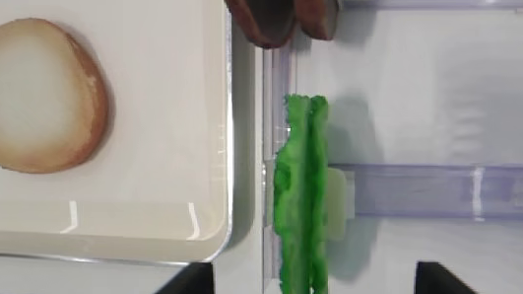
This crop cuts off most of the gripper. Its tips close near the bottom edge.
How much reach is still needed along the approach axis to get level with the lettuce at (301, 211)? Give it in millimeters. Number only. 75
